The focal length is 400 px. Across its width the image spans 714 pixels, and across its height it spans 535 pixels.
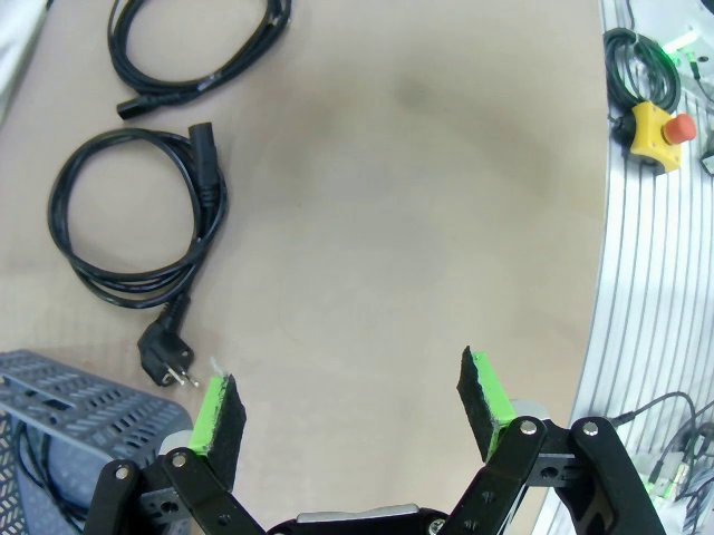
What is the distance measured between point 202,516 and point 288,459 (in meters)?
0.239

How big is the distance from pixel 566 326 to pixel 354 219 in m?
0.193

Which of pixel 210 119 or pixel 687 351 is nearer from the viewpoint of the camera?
pixel 210 119

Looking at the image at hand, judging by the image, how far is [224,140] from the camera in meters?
0.291

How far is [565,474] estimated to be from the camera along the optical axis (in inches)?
3.43

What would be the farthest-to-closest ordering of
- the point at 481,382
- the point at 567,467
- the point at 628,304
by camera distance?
the point at 628,304 → the point at 481,382 → the point at 567,467

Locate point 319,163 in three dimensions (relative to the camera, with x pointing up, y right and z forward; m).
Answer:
(0.082, -0.028, 0.295)

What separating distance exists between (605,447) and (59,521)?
18.18 inches

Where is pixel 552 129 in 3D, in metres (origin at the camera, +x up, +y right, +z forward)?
(0.123, 0.168, 0.305)

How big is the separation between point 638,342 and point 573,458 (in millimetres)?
497

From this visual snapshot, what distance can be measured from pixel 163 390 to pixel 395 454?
0.619ft

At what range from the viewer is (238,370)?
0.288 metres

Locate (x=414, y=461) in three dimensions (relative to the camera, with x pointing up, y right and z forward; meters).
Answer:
(-0.148, 0.045, 0.293)

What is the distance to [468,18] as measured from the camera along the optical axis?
0.304 m

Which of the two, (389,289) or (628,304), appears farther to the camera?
(628,304)

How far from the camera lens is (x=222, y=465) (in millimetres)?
99

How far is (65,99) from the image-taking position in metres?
0.284

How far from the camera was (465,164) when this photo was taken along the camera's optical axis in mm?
300

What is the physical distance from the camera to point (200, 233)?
27.5 cm

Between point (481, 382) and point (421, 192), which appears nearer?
point (481, 382)

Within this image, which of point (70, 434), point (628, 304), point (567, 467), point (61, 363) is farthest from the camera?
point (628, 304)

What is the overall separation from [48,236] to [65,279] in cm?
4.4

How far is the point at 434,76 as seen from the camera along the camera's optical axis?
301 millimetres
